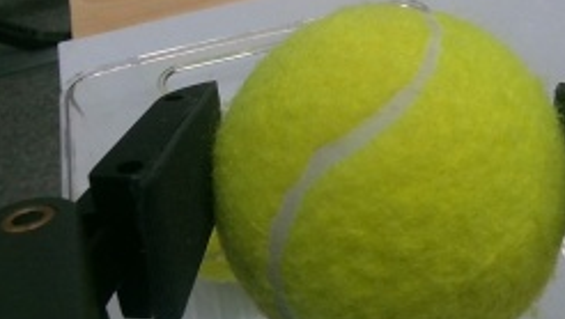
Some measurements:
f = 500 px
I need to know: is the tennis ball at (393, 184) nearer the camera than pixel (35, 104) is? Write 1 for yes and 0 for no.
1
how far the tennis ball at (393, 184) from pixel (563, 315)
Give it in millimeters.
About 179 mm
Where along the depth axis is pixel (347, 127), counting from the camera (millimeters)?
About 78 mm
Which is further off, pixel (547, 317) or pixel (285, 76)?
Pixel (547, 317)
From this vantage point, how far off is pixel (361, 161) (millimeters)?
About 76 mm
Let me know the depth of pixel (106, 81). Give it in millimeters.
About 220 mm
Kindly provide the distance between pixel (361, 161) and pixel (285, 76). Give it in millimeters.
About 23 mm
